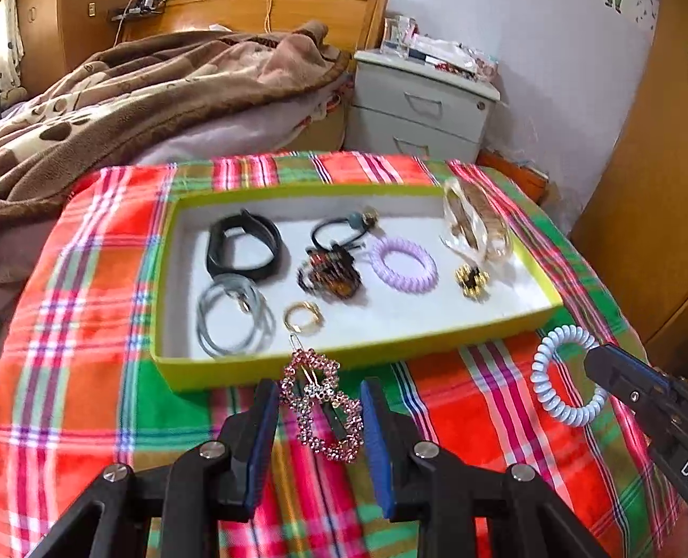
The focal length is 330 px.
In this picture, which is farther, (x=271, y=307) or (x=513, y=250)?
(x=513, y=250)

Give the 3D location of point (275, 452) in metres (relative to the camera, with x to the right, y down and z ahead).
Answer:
(-0.033, 0.085, 0.143)

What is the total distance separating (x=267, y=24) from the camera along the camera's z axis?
3.355 ft

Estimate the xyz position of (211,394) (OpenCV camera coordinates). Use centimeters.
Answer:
(-7.1, 6.2, 15.8)

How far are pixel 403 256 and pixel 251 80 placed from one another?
552mm

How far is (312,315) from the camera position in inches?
8.02

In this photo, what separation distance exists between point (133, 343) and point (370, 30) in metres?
1.251

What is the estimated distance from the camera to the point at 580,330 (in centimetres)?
14.1

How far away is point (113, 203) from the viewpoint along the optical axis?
0.252m

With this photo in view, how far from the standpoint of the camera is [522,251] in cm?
25.2

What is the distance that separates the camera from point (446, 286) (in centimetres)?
24.4

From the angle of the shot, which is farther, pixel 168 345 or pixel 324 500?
pixel 168 345

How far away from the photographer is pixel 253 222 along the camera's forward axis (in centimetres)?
24.0

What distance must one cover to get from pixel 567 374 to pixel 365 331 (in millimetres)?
167

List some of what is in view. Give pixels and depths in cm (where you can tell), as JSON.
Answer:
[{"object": "black band", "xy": [245, 251]}, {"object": "plaid cloth", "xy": [456, 400], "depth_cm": 17.9}, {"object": "lilac spiral tie", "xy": [403, 265]}, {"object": "gold ring", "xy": [304, 316]}, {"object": "black elastic", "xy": [344, 230], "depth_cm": 27.0}, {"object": "pink beaded hair clip", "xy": [321, 406], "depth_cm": 12.1}]

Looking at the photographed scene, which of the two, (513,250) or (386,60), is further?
(386,60)

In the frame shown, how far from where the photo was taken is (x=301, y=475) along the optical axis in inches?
5.40
